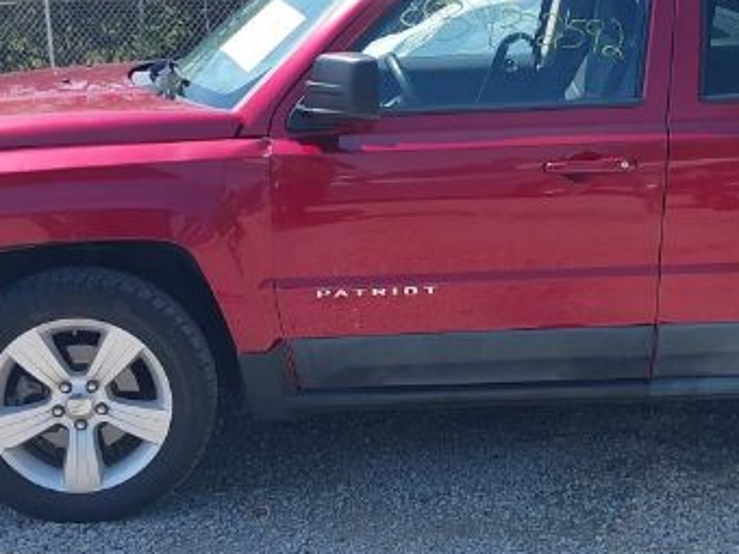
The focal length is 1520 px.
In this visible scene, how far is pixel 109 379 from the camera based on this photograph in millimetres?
4755

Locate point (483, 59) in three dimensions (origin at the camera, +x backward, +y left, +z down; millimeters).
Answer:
(-4799, -362, -687)

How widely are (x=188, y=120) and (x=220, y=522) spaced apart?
126 centimetres

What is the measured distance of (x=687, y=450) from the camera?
5.35 metres

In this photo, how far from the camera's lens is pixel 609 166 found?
468 cm

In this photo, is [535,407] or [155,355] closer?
[155,355]

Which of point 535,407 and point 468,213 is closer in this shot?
point 468,213

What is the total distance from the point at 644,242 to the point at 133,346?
1.62 metres

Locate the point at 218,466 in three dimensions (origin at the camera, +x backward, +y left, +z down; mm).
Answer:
(-5288, 516, 651)

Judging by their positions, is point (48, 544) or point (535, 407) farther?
point (535, 407)

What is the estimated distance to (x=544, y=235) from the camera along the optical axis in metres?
4.72

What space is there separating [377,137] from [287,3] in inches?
32.4

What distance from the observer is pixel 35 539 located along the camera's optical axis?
15.4 feet

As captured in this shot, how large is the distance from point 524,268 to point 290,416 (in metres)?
0.89

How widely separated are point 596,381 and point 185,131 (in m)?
1.53

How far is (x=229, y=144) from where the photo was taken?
4696 mm

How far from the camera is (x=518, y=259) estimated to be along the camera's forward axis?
473cm

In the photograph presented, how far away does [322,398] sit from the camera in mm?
4847

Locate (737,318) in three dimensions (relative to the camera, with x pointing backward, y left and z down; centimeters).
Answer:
(-483, -119, 13)

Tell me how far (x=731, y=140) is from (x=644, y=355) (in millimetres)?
742

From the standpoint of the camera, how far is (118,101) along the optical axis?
5.12m
